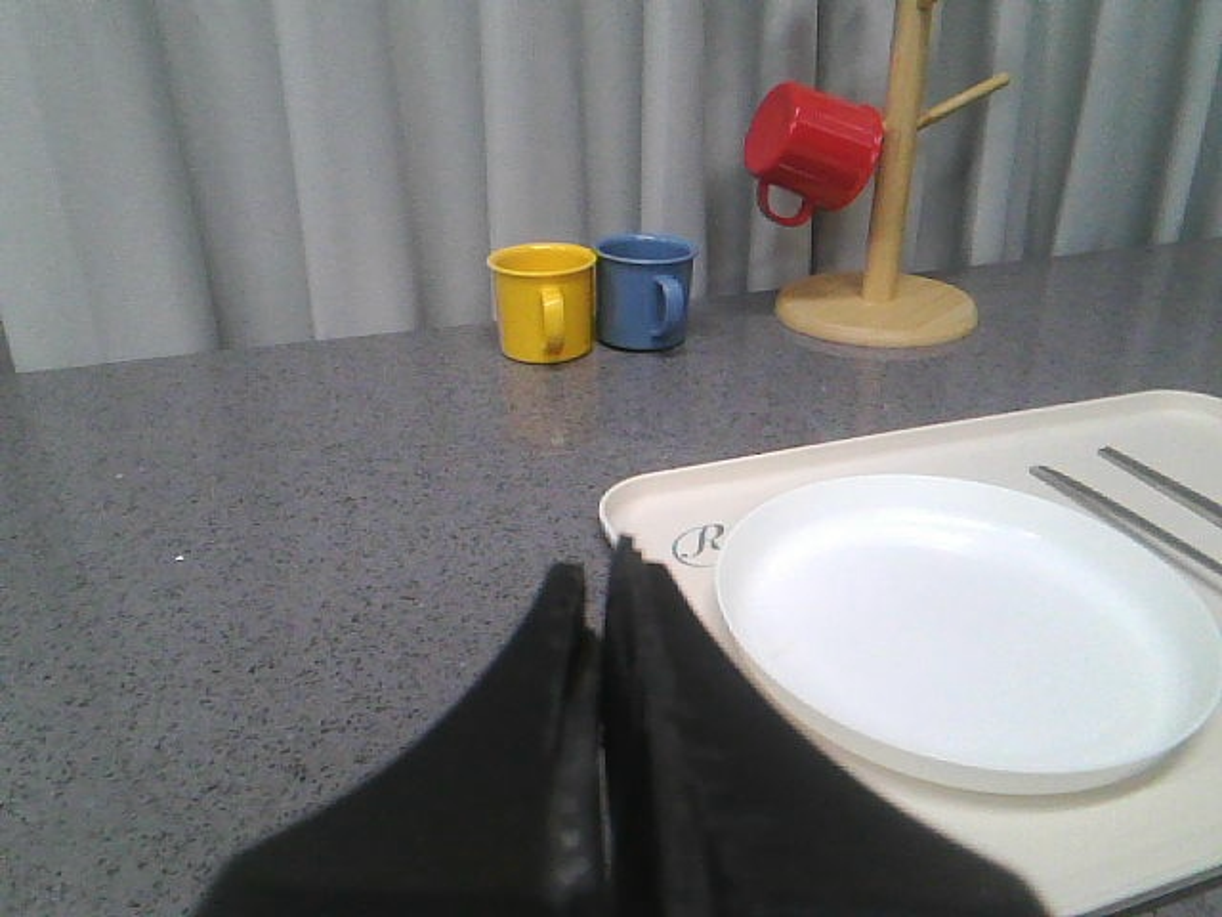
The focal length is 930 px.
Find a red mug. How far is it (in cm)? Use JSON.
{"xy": [812, 144], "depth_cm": 62.1}
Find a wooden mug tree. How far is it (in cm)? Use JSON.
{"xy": [881, 306], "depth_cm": 71.0}
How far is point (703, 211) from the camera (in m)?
0.74
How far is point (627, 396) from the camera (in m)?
0.60
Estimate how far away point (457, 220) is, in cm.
70.0
